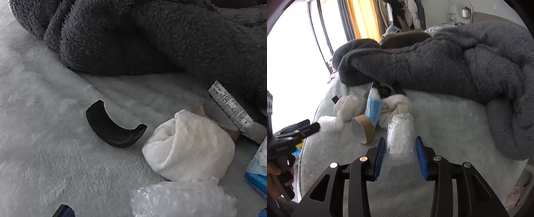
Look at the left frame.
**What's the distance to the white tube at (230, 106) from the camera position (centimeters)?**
22.6 cm

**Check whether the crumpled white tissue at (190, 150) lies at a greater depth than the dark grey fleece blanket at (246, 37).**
no

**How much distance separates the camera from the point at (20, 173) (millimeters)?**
170 mm

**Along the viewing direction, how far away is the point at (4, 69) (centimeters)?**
29.6 cm

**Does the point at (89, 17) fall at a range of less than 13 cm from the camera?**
no

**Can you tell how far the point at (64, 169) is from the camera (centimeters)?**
17.7 cm

